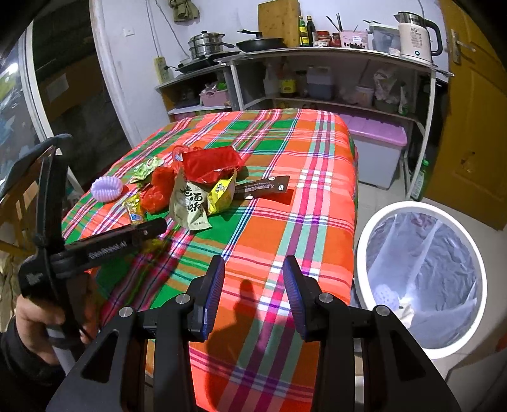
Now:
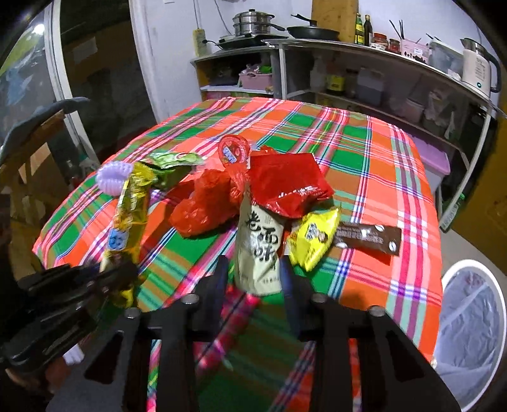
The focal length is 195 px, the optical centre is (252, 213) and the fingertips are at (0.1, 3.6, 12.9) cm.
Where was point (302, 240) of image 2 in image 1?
[213, 194]
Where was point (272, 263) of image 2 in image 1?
[200, 213]
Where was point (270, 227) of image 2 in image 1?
[198, 192]
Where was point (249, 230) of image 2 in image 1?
[184, 195]
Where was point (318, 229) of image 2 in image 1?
[223, 186]
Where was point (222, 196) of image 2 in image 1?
[169, 181]
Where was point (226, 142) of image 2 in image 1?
[176, 151]
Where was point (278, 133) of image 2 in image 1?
[219, 139]
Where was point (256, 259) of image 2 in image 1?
[189, 211]
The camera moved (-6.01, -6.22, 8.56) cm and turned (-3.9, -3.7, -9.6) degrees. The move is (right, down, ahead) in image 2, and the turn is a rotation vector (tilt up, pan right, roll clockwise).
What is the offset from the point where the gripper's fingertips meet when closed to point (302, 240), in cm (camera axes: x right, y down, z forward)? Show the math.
In image 1: (213, 194)
Lens distortion: small
Corrected for the turn = (213, 194) rotated by (3.9, 3.7, 9.6) degrees = (230, 176)
Disparity in x = 230 - 302 = -72 px
Pixels from centre = 230 - 252 = -22 px
Depth = (focal length · move right - pixels from centre · move ahead) / disparity = (195 · (-6.01) - (-22) · 8.56) / (-72) = (-1171.95 - (-188.32)) / (-72) = -983.63 / (-72) = 13.7 cm
Right of the camera ≈ 3.6 cm
Down from the camera ≈ 2.0 cm
From the fingertips = (right, down, depth) - fingertips = (3.6, 2.0, 13.7) - (0.1, 3.6, 12.9) = (3.5, -1.6, 0.8) cm
Between the fingers? maybe
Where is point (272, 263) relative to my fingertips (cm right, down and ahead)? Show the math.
In image 1: (200, 213)
Lens distortion: small
Corrected for the turn = (200, 213) rotated by (3.9, 3.7, 9.6) degrees = (215, 192)
Disparity in y = 192 - 263 = -71 px
Pixels from centre = 192 - 213 = -21 px
Depth = (focal length · move down - pixels from centre · move ahead) / disparity = (195 · (-6.22) - (-21) · 8.56) / (-71) = (-1212.9 - (-179.76)) / (-71) = -1033.14 / (-71) = 14.6 cm
Right of the camera ≈ 1.6 cm
Down from the camera ≈ 3.9 cm
From the fingertips = (right, down, depth) - fingertips = (1.6, 3.9, 14.6) - (0.1, 3.6, 12.9) = (1.5, 0.3, 1.7) cm
Between the fingers? maybe
